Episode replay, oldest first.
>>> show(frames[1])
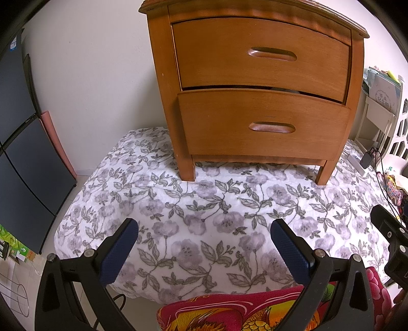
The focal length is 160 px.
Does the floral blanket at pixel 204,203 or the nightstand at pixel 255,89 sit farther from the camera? The floral blanket.
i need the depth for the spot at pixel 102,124 32.8 inches.
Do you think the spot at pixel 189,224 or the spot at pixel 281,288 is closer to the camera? The spot at pixel 281,288.
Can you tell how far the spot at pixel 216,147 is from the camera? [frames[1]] 14.4 inches.
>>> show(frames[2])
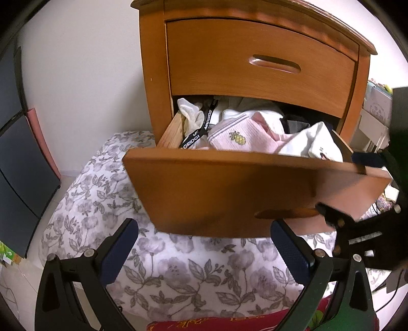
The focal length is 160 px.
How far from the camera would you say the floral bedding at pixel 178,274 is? 11.2 inches.
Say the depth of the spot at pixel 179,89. 10.2 inches.
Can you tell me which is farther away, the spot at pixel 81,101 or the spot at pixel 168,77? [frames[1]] The spot at pixel 81,101.
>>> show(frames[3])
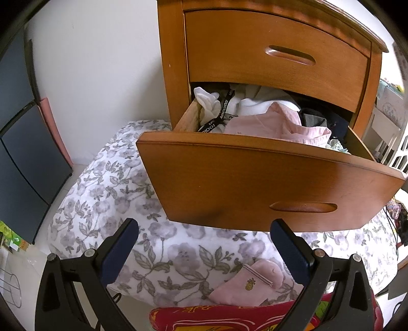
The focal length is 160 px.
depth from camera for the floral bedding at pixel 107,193 16.8 inches.
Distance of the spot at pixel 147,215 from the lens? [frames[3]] 14.8 inches.
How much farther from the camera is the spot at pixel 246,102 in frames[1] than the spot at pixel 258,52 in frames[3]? 3.1 inches.
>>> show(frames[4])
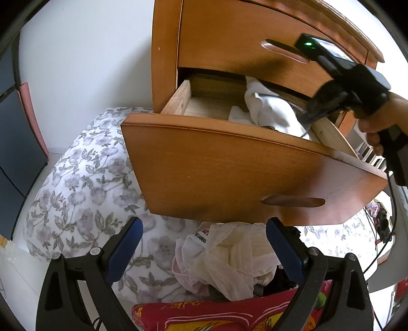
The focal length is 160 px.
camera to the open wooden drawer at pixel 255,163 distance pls 4.9 inches.
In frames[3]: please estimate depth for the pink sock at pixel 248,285 9.6 inches.
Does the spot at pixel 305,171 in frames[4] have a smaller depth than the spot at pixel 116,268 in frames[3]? No.
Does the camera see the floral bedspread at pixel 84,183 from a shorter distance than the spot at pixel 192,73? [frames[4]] No.
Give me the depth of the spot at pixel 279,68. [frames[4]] 8.2 inches.
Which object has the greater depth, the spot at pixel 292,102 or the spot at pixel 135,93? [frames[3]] The spot at pixel 135,93.
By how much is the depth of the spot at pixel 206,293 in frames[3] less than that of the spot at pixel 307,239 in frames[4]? 2.9 inches.
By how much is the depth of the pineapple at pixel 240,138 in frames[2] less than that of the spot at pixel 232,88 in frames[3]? 3.9 inches.
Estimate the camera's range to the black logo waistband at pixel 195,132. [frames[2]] 10.9 inches.
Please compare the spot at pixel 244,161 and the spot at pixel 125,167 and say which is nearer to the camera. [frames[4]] The spot at pixel 244,161.
